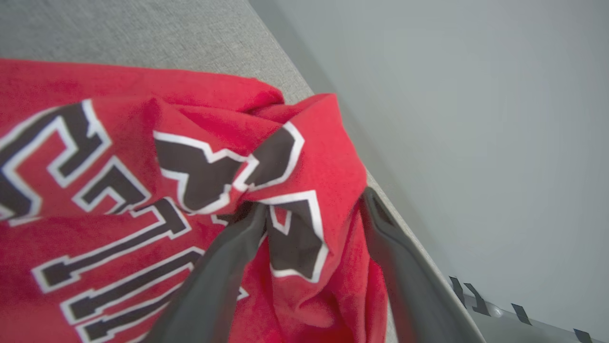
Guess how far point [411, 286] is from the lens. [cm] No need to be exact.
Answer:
7 centimetres
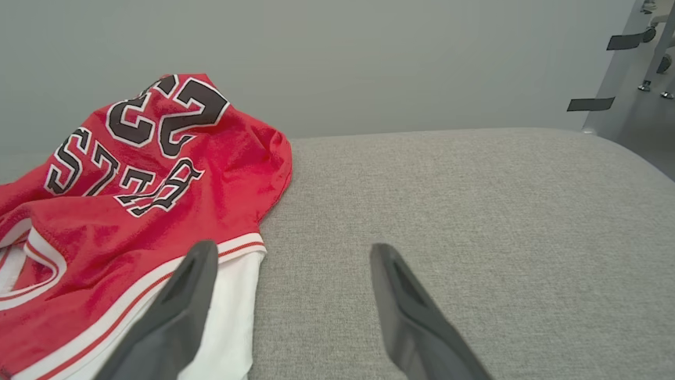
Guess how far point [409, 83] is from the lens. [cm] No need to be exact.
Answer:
61 centimetres
